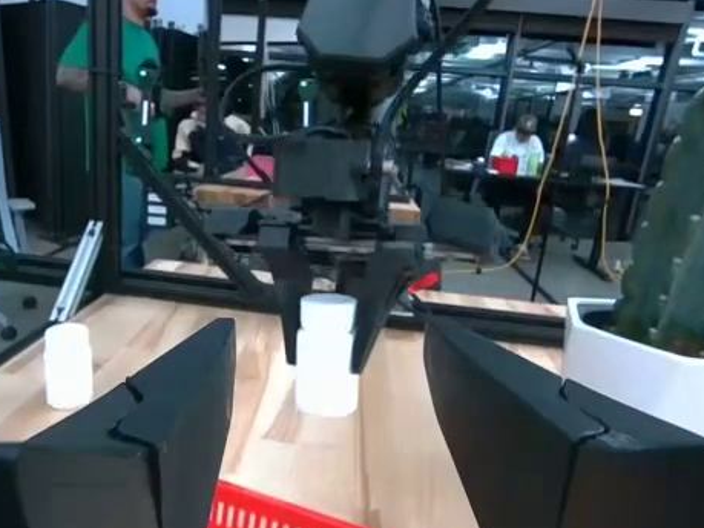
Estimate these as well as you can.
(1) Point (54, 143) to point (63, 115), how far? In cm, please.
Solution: 20.6
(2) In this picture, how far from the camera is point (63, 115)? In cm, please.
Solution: 315.7
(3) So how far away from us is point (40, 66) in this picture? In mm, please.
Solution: 3165
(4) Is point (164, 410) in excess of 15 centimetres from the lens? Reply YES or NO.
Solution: NO.
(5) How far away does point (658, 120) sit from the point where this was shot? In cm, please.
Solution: 412.4
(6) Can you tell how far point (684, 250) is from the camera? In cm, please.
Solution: 37.2
